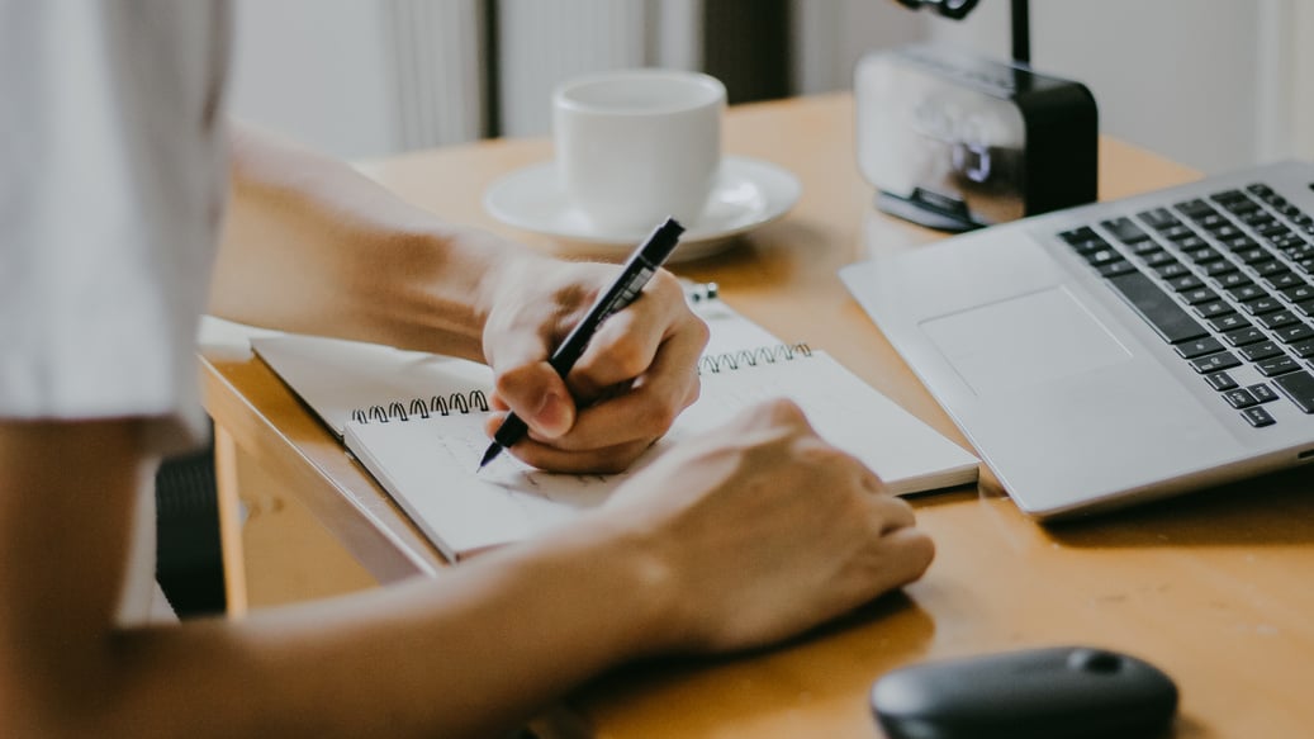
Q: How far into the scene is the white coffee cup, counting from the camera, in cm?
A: 96.0
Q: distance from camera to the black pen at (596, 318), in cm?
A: 77.3
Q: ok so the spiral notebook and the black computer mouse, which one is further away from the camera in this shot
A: spiral notebook
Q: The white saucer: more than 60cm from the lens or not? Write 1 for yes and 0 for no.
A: 1
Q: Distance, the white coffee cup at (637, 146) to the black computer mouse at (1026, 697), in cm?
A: 42.3
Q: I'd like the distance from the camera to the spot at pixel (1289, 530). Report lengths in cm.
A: 70.7
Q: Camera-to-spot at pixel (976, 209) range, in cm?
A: 97.6
